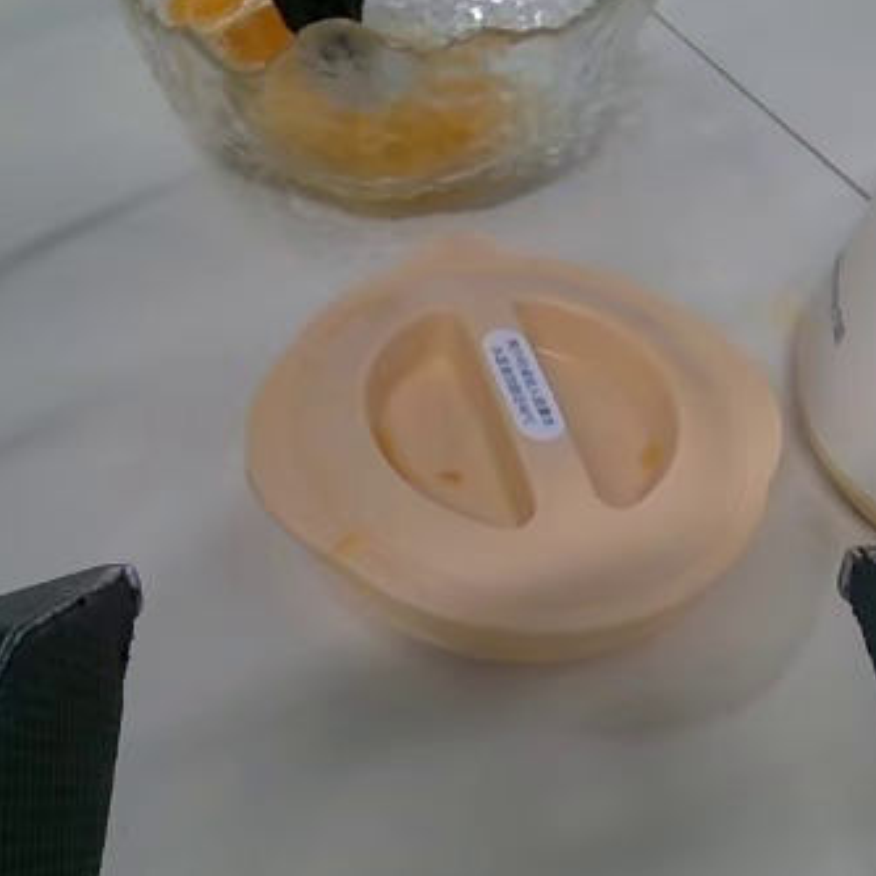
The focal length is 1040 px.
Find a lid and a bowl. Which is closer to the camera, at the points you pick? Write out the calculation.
Lid: at (510, 441), depth ≈ 26.1 cm
Bowl: at (481, 74), depth ≈ 30.4 cm
Comparison: 26.1 < 30.4
Closer to the camera: lid
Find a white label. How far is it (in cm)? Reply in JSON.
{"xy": [523, 381], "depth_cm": 26.9}
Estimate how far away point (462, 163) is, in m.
0.345
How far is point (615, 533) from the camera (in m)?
0.248
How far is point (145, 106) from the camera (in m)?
0.375
